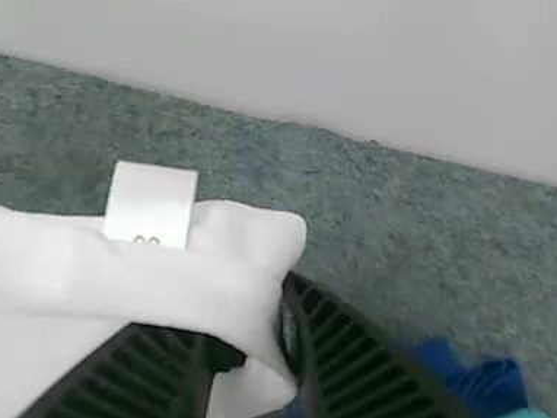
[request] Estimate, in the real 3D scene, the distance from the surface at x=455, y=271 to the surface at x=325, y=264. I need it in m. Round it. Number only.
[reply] 0.09
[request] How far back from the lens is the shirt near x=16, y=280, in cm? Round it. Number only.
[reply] 12
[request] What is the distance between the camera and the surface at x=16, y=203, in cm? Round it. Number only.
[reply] 39
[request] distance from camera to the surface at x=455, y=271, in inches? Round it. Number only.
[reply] 17
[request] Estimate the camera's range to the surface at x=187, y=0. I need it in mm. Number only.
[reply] 408
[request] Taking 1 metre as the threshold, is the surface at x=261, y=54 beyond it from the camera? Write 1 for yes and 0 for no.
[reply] 0
